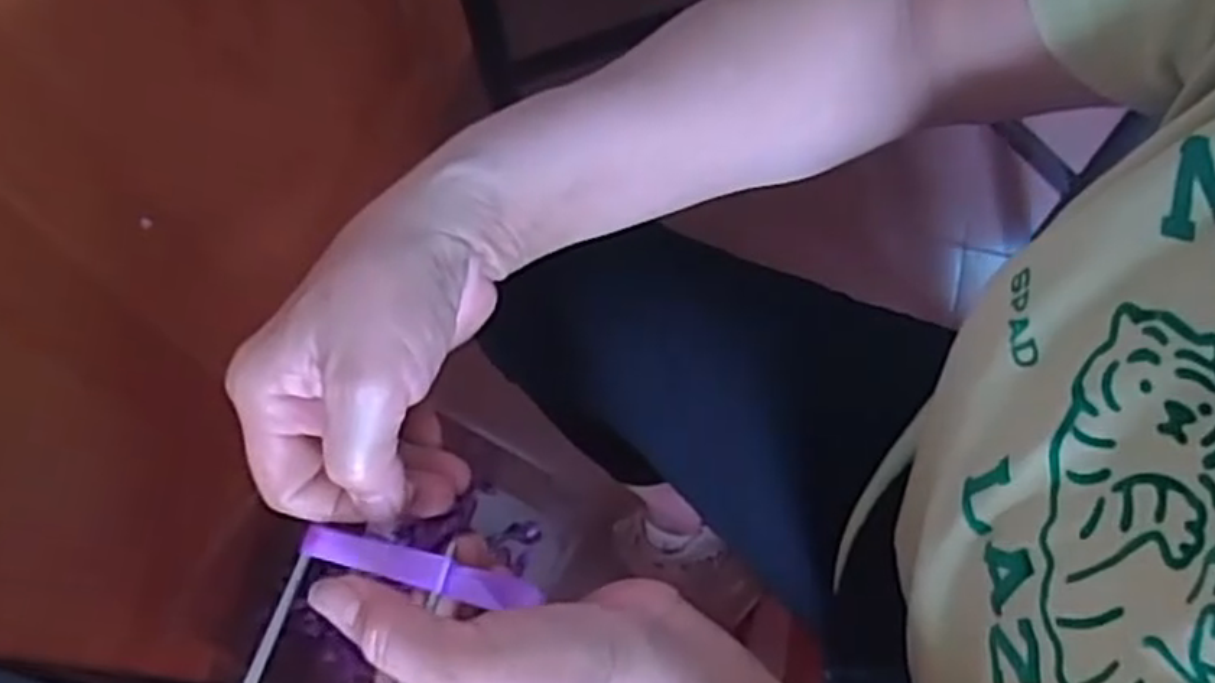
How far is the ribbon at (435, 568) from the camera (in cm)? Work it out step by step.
Edge pixels: (304, 538), (539, 603)
Actual span ≈ 8.3 cm
Span in pixels = √((539 - 304)² + (603 - 538)²) = 244 px
Focal length ≈ 980 px
Distance = focal length · actual span / span in pixels = 980 · 8.3 / 244 = 33.3 cm
